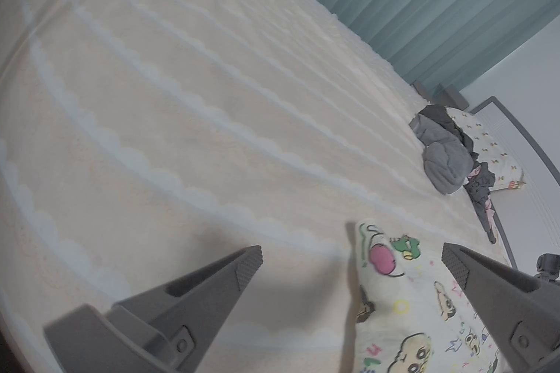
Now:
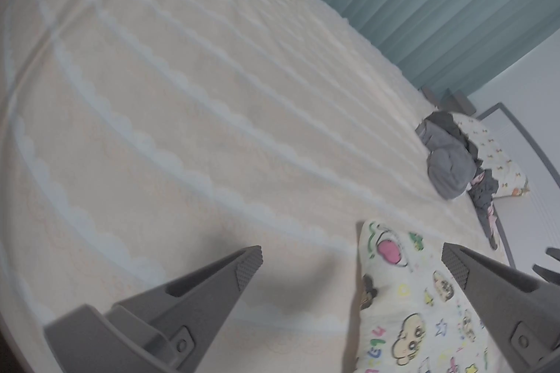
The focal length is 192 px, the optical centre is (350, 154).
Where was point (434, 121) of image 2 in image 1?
[428, 115]
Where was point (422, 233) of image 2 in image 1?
[421, 231]
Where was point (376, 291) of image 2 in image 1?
[372, 304]
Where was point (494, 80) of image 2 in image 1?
[486, 74]
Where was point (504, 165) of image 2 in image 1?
[499, 158]
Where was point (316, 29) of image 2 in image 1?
[303, 22]
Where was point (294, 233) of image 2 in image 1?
[278, 238]
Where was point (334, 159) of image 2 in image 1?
[323, 154]
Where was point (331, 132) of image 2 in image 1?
[319, 125]
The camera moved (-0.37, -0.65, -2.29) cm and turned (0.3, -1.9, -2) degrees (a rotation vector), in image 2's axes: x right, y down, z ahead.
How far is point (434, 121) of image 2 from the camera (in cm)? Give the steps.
Match in image 1: (428, 115)
Lens distortion: small
Corrected for the turn = (428, 115) rotated by (-0.3, 1.9, 2) degrees = (437, 118)
Parallax in x = 437 - 434 = 3 px, too small to triangulate
Depth by eye ≈ 69.4 cm
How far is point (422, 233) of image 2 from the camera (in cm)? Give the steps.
Match in image 1: (421, 231)
Lens distortion: too large to triangulate
Depth by eye ≈ 31.0 cm
